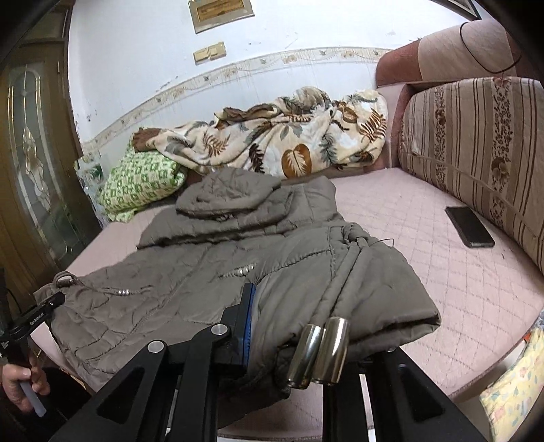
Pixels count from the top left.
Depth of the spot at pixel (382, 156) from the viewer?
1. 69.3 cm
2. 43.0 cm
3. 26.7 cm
1
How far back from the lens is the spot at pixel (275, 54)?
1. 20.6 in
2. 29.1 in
2
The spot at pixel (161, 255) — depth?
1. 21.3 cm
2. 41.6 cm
2
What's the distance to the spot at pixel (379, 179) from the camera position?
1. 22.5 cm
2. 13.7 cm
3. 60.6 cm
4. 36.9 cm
3
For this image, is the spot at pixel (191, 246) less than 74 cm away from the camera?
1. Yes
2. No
1
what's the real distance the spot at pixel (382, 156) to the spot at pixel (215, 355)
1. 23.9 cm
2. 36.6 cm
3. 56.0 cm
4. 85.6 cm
4
